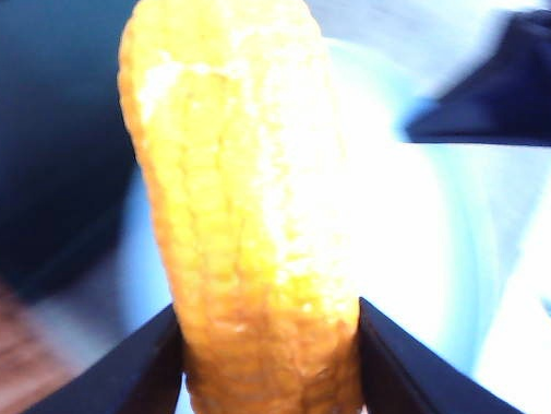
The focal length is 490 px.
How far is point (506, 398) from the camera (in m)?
0.38
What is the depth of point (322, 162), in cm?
9.2
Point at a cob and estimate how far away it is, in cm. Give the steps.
Position in the image: (240, 203)
Edge pixels: (156, 237), (347, 193)
Size in pixels = sqrt((347 - 156)**2 + (237 - 193)**2) = 196 px
Physical size ~ 3.7 cm
Distance = focal length * physical size / size in pixels = 490 * 3.7 / 196 = 9.2 cm
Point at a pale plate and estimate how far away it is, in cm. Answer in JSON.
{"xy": [417, 236], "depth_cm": 31.9}
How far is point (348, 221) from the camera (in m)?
0.10
